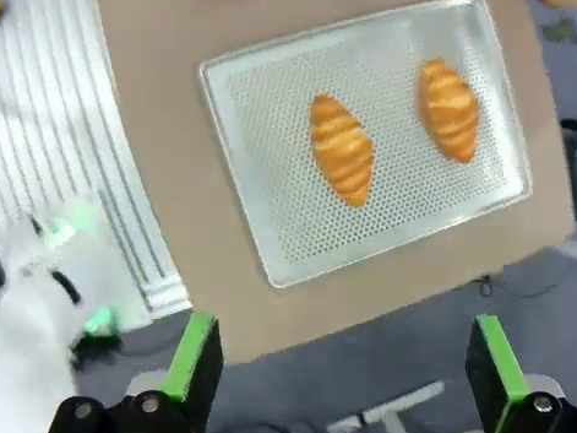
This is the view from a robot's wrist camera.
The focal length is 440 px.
Input: More than 10 cm wide: is that true of the bread near (342,146)? (yes/no)
Output: No.
Input: If you measured the bread near (342,146) with a tape, what would you get along its longest side?
Output: 12.8 cm.
